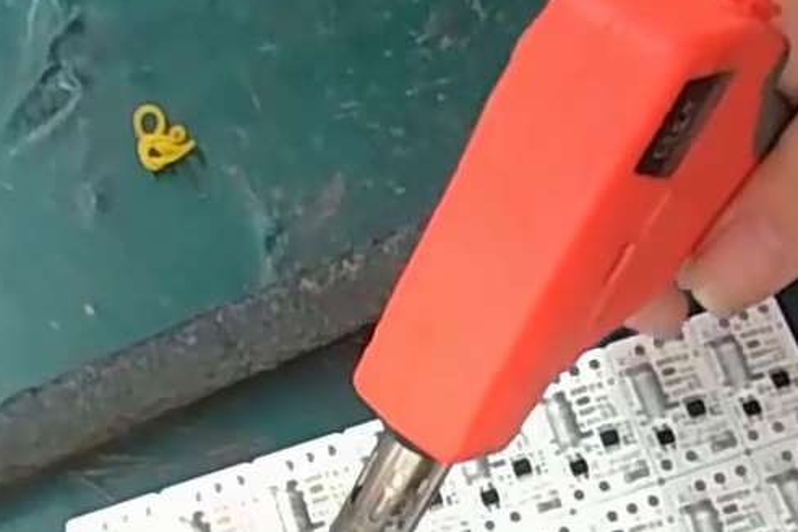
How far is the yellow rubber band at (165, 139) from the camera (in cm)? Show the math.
Opposite edges: (141, 104), (176, 167)
True span ≈ 2.1 cm
Span in the image = √((176 - 141)² + (167 - 104)²) = 72 px
Focal length ≈ 1040 px
Depth = focal length × true span / span in the image = 1040 × 2.1 / 72 = 30.3 cm
